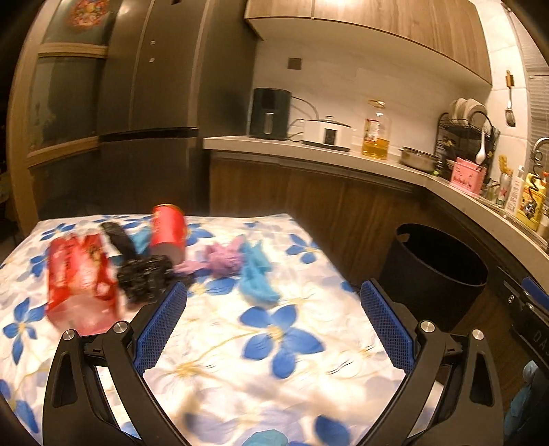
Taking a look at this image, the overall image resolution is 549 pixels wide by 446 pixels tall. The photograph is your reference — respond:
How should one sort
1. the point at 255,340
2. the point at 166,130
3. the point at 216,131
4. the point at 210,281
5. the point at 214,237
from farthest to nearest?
the point at 216,131
the point at 166,130
the point at 214,237
the point at 210,281
the point at 255,340

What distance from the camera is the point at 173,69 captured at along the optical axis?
622 mm

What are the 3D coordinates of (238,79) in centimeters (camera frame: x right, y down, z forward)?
(-19.6, -82.1, 98.7)

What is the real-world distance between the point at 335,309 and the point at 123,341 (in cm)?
26.6

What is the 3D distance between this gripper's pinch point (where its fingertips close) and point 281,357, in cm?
12.0

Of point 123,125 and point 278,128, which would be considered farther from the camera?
point 278,128

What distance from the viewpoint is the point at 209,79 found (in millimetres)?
733

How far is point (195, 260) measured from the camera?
0.314 metres

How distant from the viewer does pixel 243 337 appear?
0.206m

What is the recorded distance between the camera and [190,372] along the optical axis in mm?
157

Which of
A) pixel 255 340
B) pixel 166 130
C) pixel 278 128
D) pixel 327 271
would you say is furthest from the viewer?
pixel 278 128

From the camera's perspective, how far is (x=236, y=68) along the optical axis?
3.033 feet

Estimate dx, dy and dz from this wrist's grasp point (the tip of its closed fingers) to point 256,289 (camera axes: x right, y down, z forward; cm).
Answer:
(-2.0, 4.7, 12.8)

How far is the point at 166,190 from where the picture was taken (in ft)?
2.797

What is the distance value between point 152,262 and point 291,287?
0.645 feet

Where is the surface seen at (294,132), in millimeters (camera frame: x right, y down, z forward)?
(132, -567, 1215)

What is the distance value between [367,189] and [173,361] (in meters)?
0.850

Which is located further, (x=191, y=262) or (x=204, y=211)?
(x=204, y=211)

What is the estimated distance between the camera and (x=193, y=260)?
314 mm

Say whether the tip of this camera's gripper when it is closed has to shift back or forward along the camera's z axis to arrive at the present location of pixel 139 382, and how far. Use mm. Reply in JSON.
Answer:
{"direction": "back", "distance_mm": 91}

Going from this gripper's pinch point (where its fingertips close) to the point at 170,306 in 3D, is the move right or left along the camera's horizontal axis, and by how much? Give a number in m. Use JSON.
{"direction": "left", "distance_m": 0.048}

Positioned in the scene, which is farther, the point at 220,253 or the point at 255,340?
the point at 220,253

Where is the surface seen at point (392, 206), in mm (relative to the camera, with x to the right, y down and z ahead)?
(507, -79, 800)

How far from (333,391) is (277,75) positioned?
1.506 m

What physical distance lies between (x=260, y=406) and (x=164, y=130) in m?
0.934

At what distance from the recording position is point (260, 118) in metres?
1.031

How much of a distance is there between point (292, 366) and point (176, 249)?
0.214 metres
